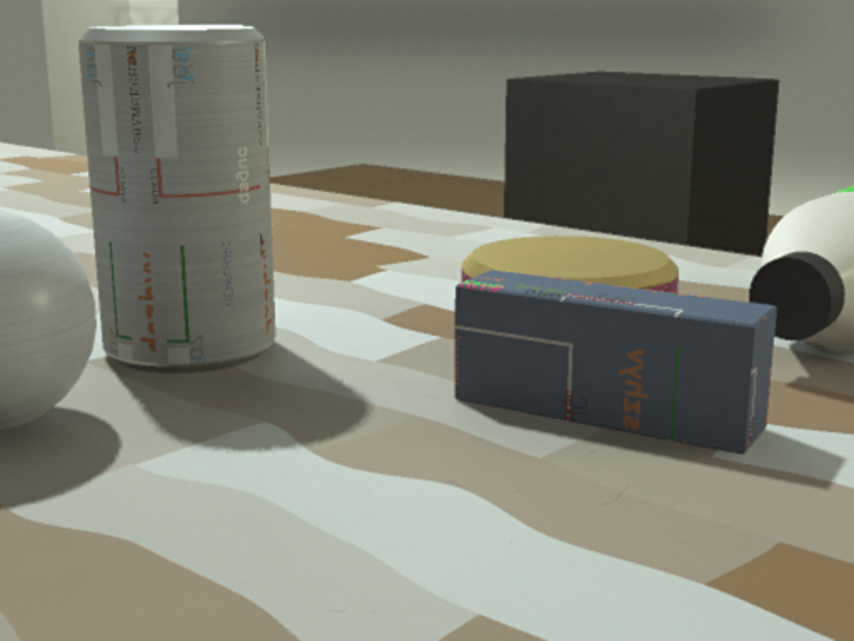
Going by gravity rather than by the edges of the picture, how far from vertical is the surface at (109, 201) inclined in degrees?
0
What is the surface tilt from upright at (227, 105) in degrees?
0
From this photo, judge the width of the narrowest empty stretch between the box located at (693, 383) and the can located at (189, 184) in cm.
8.4
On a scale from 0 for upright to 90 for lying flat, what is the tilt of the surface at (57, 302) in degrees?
14
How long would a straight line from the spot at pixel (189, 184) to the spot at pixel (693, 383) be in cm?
18.3
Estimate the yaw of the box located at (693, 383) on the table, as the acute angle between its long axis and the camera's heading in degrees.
60
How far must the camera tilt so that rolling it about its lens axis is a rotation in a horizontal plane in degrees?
74
